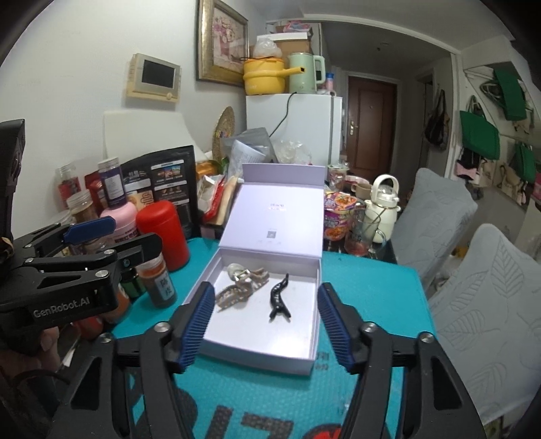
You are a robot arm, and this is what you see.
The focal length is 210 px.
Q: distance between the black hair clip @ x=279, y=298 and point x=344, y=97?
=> roughly 374.8 cm
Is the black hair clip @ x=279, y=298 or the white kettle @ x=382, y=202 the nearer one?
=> the black hair clip
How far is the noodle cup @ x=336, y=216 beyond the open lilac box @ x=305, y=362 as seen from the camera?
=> roughly 29.3 cm
